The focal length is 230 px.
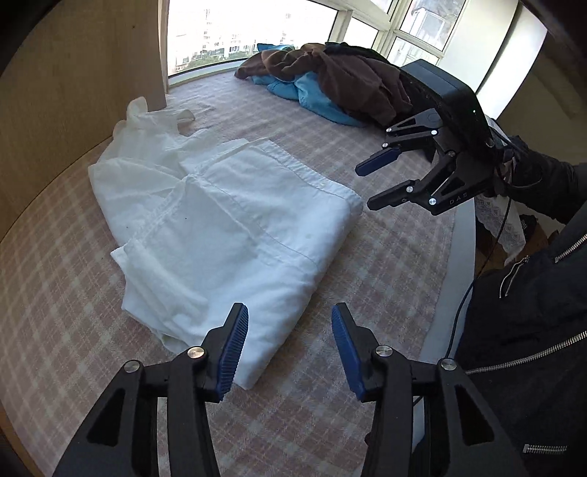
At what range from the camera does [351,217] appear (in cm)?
21.1

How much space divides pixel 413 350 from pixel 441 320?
0.196ft

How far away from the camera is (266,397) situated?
15.2 centimetres

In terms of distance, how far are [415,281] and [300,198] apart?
162 millimetres

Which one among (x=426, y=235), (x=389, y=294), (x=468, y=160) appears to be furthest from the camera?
(x=426, y=235)

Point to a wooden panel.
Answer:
[73,92]

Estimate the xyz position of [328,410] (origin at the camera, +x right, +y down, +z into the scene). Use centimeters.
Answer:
(3.3, 13.9, 15.2)

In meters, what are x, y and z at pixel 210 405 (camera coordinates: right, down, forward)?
(-0.063, 0.127, 0.140)

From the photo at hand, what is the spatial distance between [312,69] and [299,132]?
201 millimetres

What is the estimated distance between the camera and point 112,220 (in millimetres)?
182

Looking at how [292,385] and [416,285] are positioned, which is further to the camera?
[416,285]

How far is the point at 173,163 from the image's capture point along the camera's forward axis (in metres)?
0.237

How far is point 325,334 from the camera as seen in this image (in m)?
0.186

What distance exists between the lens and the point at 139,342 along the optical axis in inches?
5.93

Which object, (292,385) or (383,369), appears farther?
(292,385)

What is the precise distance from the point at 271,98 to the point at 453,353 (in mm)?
515

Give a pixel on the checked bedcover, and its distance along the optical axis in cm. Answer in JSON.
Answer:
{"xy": [385, 264], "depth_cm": 23.3}

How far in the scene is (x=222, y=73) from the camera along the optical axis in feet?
1.394

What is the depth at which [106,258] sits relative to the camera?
17.7 cm
